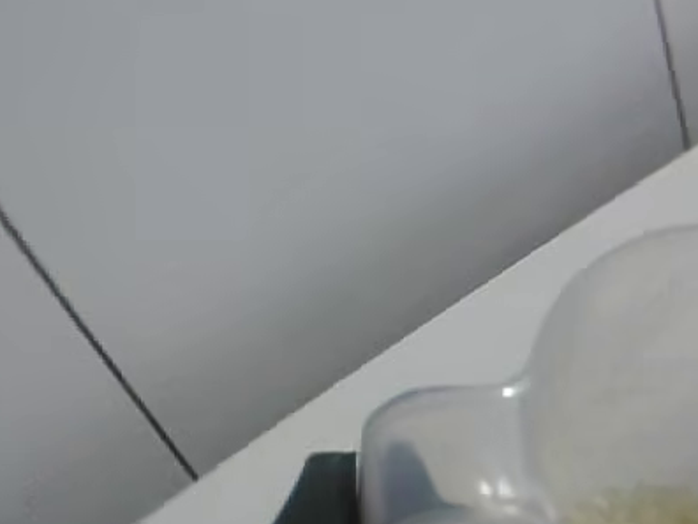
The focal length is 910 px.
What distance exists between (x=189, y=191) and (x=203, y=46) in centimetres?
7.5

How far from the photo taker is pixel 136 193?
476mm

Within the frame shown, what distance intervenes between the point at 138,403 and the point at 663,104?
380 mm

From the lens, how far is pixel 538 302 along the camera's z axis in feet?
1.503

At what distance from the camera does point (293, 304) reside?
53.6 cm

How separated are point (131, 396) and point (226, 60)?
19.2 cm

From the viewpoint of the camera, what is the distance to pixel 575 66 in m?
0.557

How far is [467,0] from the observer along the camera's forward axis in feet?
1.679

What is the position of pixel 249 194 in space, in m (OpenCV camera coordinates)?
(-0.054, -0.036, 0.501)

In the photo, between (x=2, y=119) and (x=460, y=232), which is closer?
(x=2, y=119)

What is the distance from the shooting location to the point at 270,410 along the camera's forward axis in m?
0.553

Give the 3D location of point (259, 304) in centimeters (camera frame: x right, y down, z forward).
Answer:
(-5.1, 2.5, 52.7)

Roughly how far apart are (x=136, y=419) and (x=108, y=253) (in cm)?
10.1

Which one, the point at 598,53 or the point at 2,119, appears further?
the point at 598,53

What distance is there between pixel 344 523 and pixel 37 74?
0.388 m

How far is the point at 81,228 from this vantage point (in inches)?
18.53

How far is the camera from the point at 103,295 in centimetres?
48.7

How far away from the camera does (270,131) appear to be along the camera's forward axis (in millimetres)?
493

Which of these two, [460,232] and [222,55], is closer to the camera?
[222,55]

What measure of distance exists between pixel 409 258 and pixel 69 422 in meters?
0.218

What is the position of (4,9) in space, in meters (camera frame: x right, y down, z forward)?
(-0.155, -0.113, 0.423)
